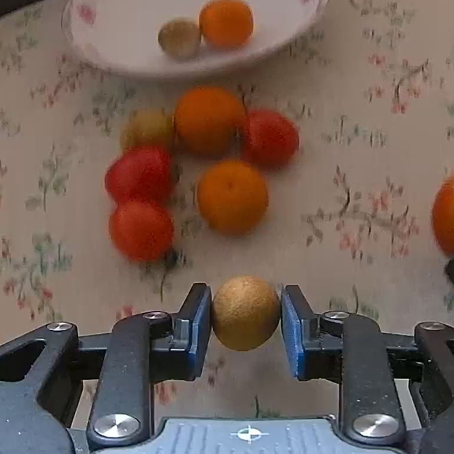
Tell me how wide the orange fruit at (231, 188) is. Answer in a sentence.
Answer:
For the orange fruit at (231, 188), the width is 3.1 cm.
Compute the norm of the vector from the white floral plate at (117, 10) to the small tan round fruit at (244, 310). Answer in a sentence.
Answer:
Measured in 3D, the distance from the white floral plate at (117, 10) to the small tan round fruit at (244, 310) is 25.1 cm.
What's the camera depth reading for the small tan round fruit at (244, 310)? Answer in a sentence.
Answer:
From where the picture was taken, the small tan round fruit at (244, 310) is about 14.1 cm away.
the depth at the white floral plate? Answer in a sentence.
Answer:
From the viewpoint of this photo, the white floral plate is 29.6 cm away.
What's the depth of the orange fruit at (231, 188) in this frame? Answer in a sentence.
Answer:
The estimated depth of the orange fruit at (231, 188) from the camera is 18.9 cm.
